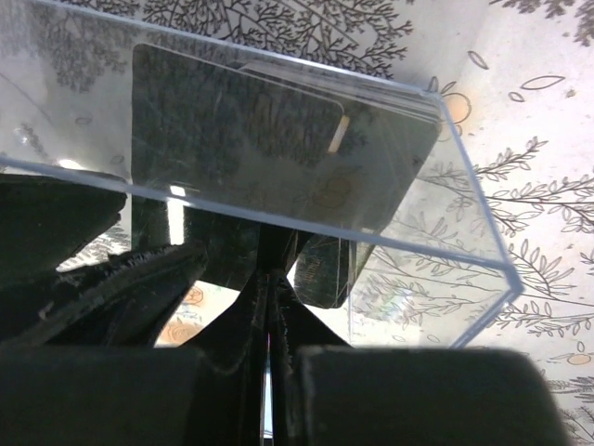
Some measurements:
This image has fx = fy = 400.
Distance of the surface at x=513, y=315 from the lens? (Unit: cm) about 17.3 centimetres
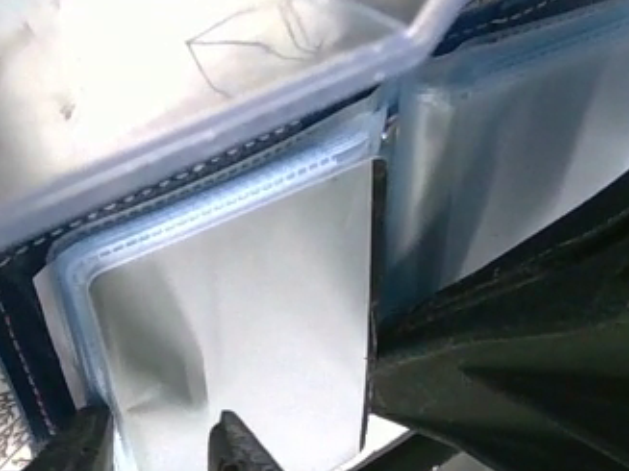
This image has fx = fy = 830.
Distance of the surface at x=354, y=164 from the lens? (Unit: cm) about 14.6 centimetres
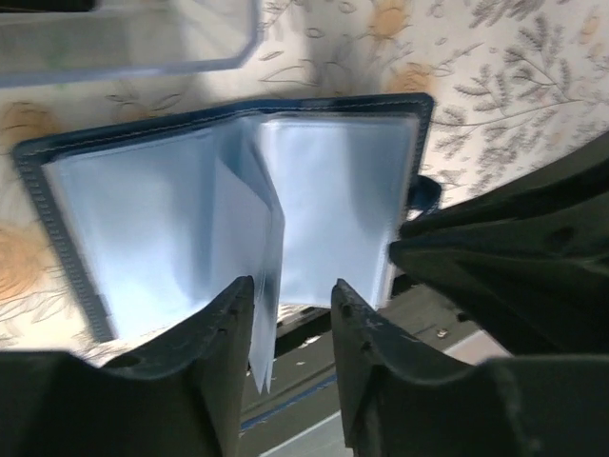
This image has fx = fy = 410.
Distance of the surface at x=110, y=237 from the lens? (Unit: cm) about 15.3 centimetres
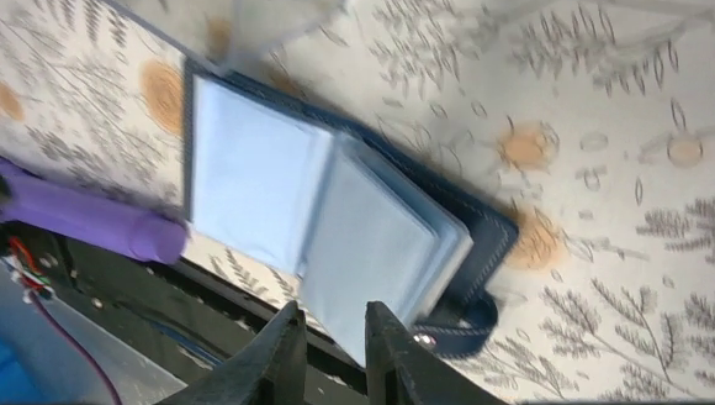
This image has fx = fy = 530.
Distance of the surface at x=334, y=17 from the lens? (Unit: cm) about 20.6 centimetres
